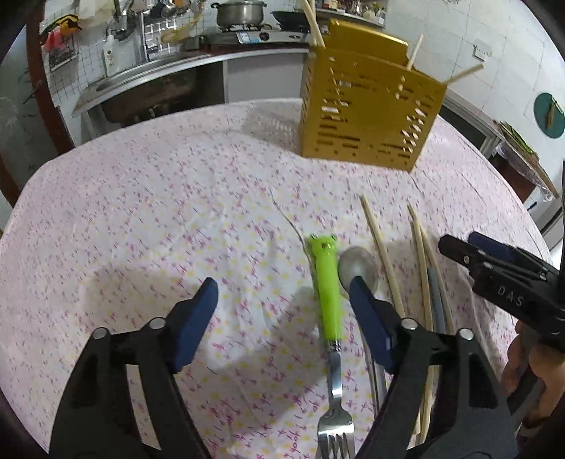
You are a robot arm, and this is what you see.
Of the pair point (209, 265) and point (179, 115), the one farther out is point (179, 115).
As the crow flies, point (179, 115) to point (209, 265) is 275 mm.
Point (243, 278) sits 150 mm from the camera.
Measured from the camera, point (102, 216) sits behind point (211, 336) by 46 mm.
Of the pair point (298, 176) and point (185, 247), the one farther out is point (298, 176).
